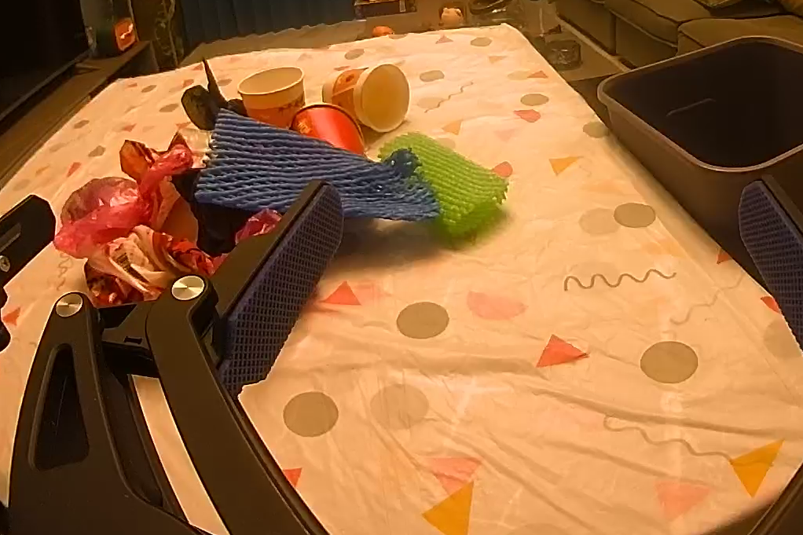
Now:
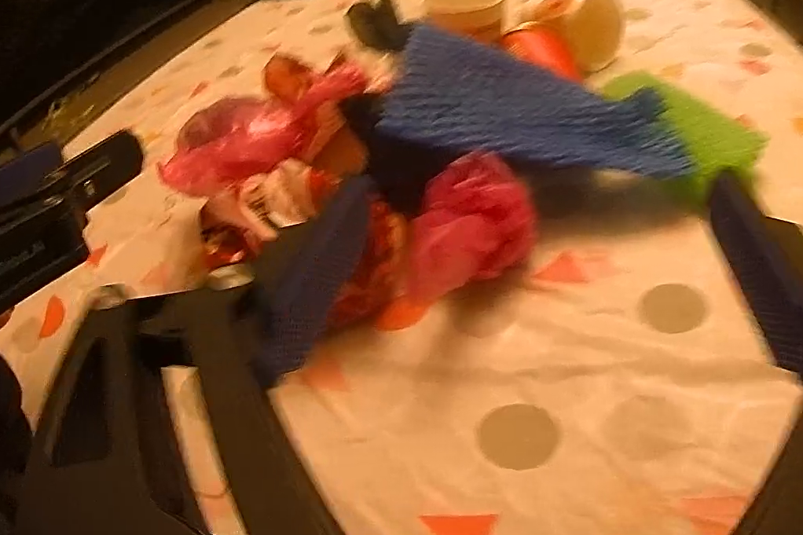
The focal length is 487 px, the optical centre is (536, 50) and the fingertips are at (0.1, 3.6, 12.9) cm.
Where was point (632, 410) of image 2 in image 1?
[389, 394]
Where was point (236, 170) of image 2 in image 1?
[105, 235]
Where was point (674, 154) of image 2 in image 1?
[426, 201]
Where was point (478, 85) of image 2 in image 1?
[268, 158]
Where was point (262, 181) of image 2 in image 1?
[123, 241]
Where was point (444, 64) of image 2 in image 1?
[242, 143]
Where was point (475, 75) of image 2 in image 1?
[266, 151]
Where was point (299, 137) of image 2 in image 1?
[147, 207]
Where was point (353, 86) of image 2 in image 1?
[181, 165]
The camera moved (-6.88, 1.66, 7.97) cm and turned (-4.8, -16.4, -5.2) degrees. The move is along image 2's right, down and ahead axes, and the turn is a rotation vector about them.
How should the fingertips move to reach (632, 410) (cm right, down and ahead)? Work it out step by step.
Same point in image 1: (389, 394)
Lens distortion: too large to triangulate
Depth ≈ 15.0 cm
Right of the camera ≈ 3.8 cm
Down from the camera ≈ 14.2 cm
Offset = (right, down, depth) - fingertips = (3.8, 14.2, 15.0) - (0.1, 3.6, 12.9) = (3.7, 10.6, 2.1) cm
Between the fingers? no
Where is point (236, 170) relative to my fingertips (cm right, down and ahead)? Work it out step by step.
Same point in image 1: (105, 235)
Lens distortion: too large to triangulate
Depth ≈ 20.8 cm
Right of the camera ≈ -15.2 cm
Down from the camera ≈ 6.1 cm
Offset = (right, down, depth) - fingertips = (-15.2, 6.1, 20.8) - (0.1, 3.6, 12.9) = (-15.3, 2.5, 7.9) cm
Between the fingers? no
